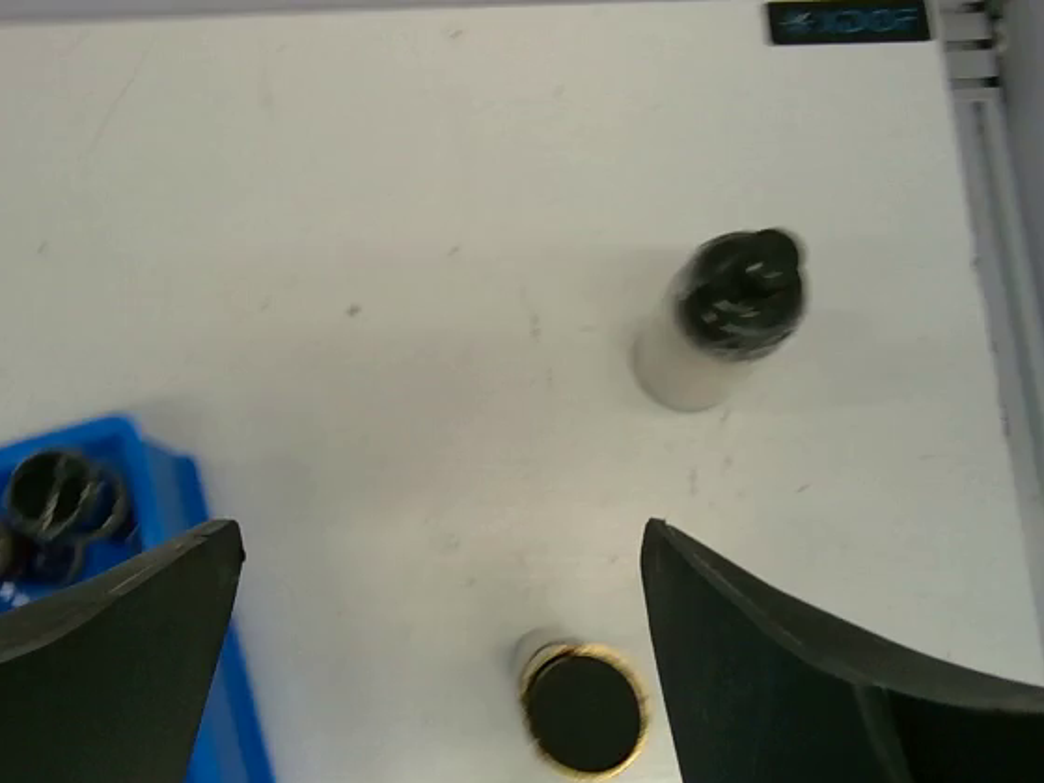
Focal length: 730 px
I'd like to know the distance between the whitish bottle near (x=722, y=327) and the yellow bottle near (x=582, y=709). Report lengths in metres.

around 0.189 meters

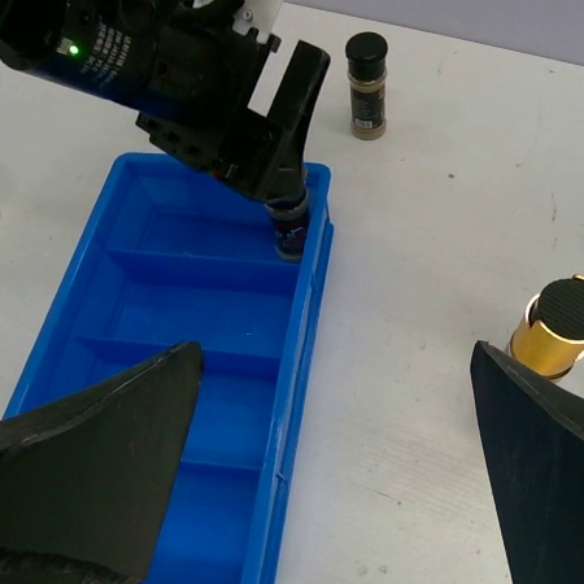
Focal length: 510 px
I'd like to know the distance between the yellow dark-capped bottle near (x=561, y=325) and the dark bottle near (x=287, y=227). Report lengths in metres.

around 0.256 meters

